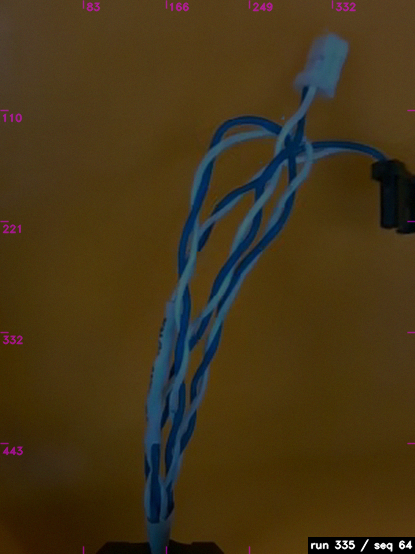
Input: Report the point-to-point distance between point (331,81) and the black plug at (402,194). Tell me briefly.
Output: About 2.3 centimeters.
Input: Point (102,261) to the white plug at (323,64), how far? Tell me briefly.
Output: ~5.5 centimeters
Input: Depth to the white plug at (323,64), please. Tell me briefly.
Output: Roughly 9.1 centimeters.
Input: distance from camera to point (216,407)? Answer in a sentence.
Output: I'd estimate 12.8 centimeters.
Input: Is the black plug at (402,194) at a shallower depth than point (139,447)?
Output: yep
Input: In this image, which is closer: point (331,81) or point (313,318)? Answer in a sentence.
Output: Point (331,81) is closer.
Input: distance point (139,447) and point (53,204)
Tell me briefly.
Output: ~6.6 centimeters
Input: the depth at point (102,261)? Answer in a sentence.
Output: I'd estimate 11.2 centimeters.
